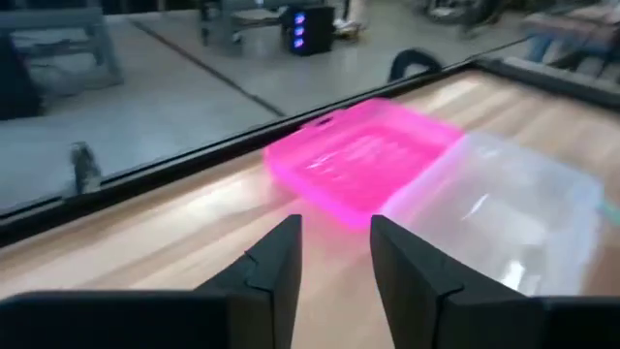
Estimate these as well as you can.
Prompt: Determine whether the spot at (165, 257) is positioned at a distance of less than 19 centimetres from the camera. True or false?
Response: False.

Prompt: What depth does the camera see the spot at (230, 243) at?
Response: About 26.7 centimetres.

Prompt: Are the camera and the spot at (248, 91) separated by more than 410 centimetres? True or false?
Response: False.

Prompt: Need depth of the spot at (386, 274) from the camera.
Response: About 8.9 centimetres.

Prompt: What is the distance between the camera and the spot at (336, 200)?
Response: About 28.5 centimetres.

